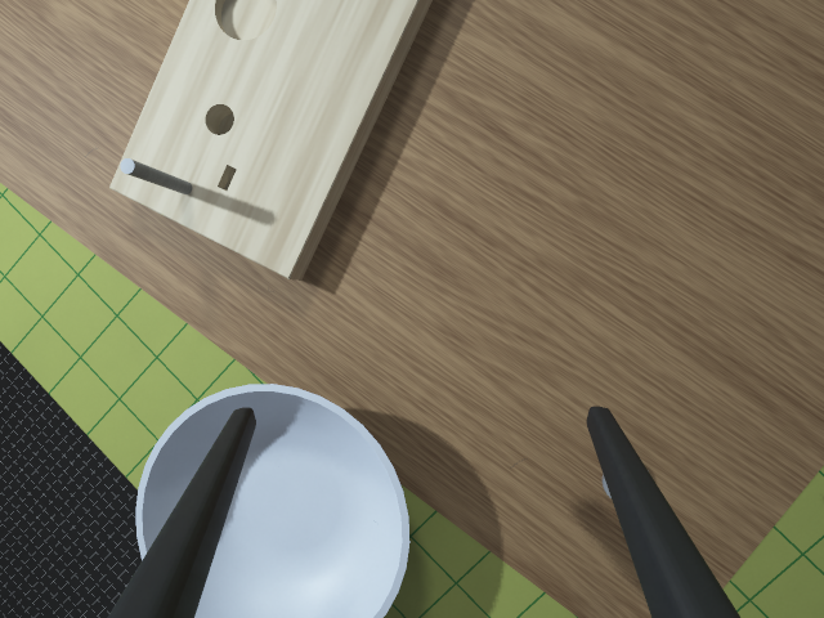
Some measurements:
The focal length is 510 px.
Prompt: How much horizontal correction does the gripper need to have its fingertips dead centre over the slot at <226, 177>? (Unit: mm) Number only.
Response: 126

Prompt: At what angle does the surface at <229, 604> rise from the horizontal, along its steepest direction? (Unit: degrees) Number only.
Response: 51

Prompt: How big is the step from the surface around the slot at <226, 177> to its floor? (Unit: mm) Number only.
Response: 6

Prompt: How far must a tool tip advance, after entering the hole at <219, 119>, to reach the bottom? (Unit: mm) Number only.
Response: 12

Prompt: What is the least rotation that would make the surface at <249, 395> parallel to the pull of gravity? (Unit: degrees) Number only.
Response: 28

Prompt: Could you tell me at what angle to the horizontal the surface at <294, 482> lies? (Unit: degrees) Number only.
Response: 0

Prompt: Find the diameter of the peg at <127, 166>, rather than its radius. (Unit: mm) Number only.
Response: 6

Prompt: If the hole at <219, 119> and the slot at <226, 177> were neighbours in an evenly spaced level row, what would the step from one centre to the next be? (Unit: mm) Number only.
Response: 25

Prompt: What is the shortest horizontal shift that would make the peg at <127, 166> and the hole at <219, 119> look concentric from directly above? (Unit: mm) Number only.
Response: 33

